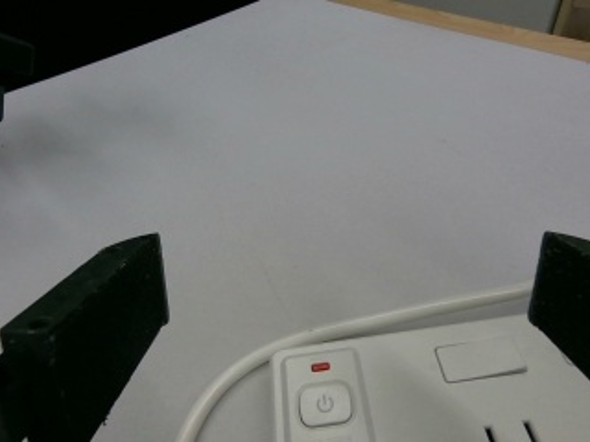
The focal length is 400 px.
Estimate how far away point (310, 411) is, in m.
0.136
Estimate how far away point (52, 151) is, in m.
0.322
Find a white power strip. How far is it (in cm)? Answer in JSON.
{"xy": [437, 387], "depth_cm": 13.9}
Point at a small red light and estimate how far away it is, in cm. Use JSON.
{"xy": [319, 365], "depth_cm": 14.8}
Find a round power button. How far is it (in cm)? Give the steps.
Position in the image: (323, 406)
Endpoints: (299, 405), (351, 405)
Span in pixels = 351 - 299 = 52 px
Actual span ≈ 1.8 cm
Distance from the camera = focal length * actual span / span in pixels = 400 * 1.8 / 52 = 13.8 cm
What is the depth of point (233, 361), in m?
0.179
